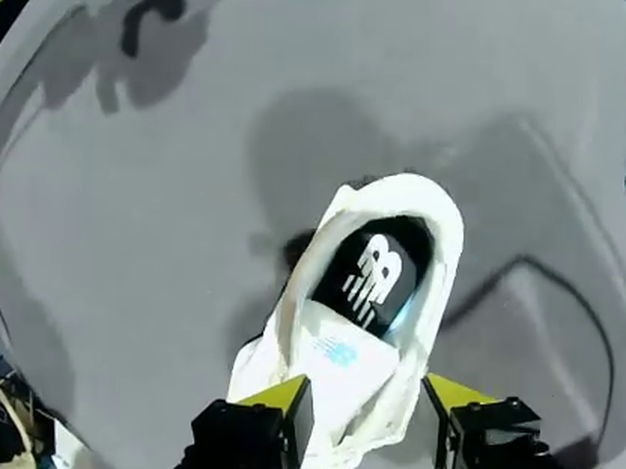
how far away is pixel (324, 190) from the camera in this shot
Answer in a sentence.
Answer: By my estimate, pixel (324, 190) is 24.9 cm from the camera.
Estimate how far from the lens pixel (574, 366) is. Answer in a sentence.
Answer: The depth at pixel (574, 366) is 23.0 cm.
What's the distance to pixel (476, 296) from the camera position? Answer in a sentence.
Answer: Measured from the camera, pixel (476, 296) is 24.0 cm away.
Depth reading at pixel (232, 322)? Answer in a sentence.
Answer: In camera coordinates, pixel (232, 322) has a depth of 25.4 cm.
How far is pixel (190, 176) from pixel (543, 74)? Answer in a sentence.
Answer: Taking depth into account, pixel (190, 176) and pixel (543, 74) are 35.3 cm apart.
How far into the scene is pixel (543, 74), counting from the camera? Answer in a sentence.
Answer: By my estimate, pixel (543, 74) is 23.3 cm from the camera.
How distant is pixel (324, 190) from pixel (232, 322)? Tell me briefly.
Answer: Straight-line distance, pixel (232, 322) to pixel (324, 190): 13.1 cm.
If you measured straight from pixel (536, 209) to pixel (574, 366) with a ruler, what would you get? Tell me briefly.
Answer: Straight-line distance, pixel (536, 209) to pixel (574, 366): 17.8 cm.
